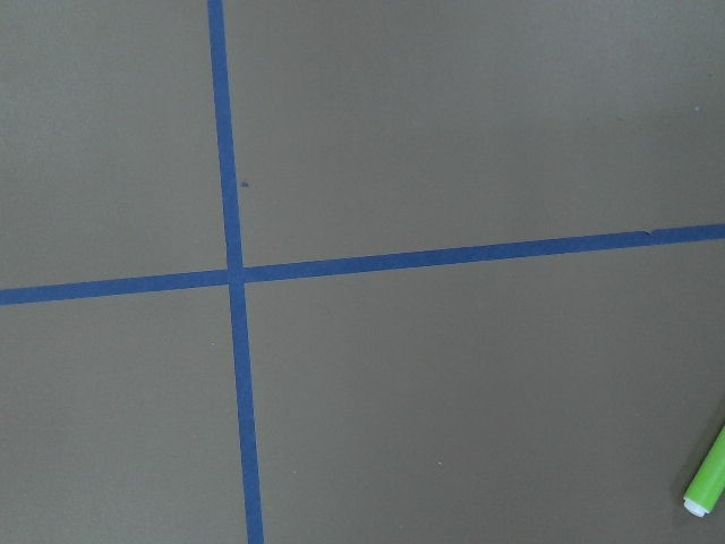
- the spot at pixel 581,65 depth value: 35.1 cm.
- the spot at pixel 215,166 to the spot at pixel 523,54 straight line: 21.8 cm.
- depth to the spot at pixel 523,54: 35.1 cm.
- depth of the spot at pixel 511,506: 33.4 cm.
